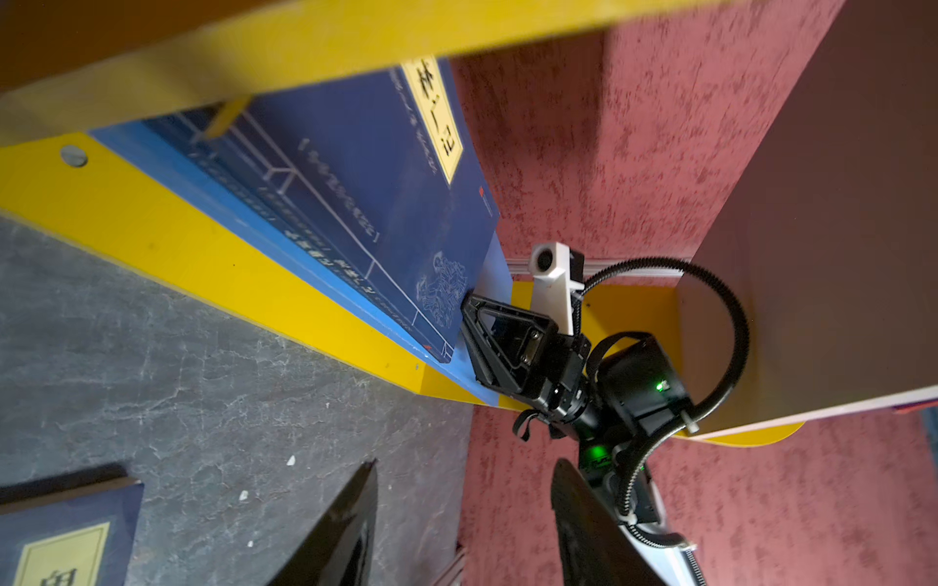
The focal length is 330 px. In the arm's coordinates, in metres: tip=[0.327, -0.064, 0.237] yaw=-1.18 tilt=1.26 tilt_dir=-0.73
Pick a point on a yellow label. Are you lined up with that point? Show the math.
Yellow label: at (418, 82)
Going straight down, the gripper lands at: (39, 393)
Error right in the image ≈ 0.063 m
Error up in the image ≈ 0.145 m
Image right, in the arm's axes = (cos(yaw), sin(yaw)) = (cos(-1.18), sin(-1.18)) = (0.381, -0.925)
Image up, in the arm's axes = (-sin(yaw), cos(yaw)) = (0.925, 0.381)
Move = error right × image right + error up × image up = 0.063 × (0.381, -0.925) + 0.145 × (0.925, 0.381) = (0.158, -0.003) m
New position = tip + move = (0.327, -0.064) + (0.158, -0.003) = (0.485, -0.067) m
Distance to move = √(0.158² + (-0.003)²) = 0.158 m
Lined up (within 0.02 m)? 0.158 ≥ 0.02, so no
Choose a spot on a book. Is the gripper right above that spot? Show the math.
Book: at (89, 558)
Going straight down, the gripper lands at: (39, 393)
Error right in the image ≈ 0.010 m
Error up in the image ≈ -0.086 m
Image right, in the arm's axes = (cos(yaw), sin(yaw)) = (cos(-1.18), sin(-1.18)) = (0.381, -0.925)
Image up, in the arm's axes = (-sin(yaw), cos(yaw)) = (0.925, 0.381)
Move = error right × image right + error up × image up = 0.010 × (0.381, -0.925) + (-0.086) × (0.925, 0.381) = (-0.076, -0.042) m
New position = tip + move = (0.327, -0.064) + (-0.076, -0.042) = (0.251, -0.106) m
Distance to move = √((-0.076)² + (-0.042)²) = 0.087 m
Lined up (within 0.02 m)? 0.087 ≥ 0.02, so no
